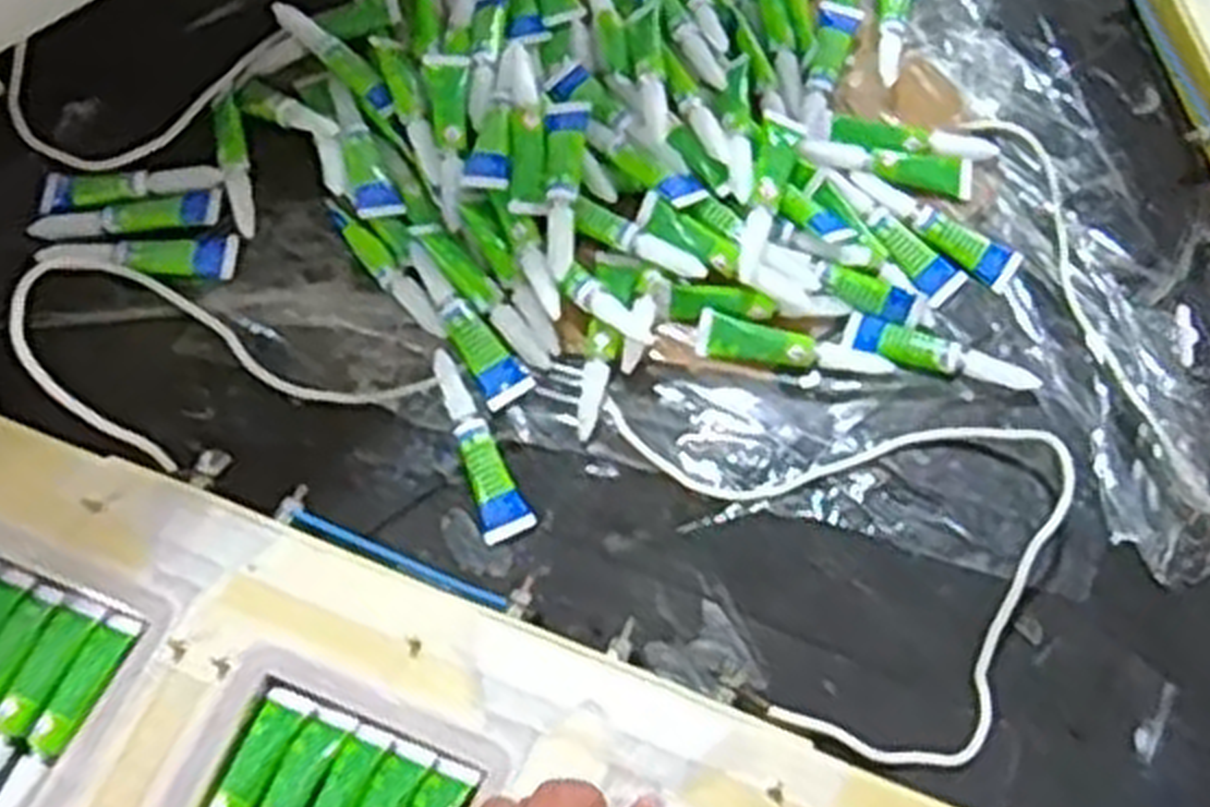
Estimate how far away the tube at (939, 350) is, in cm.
53.6
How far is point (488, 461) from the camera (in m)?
0.512
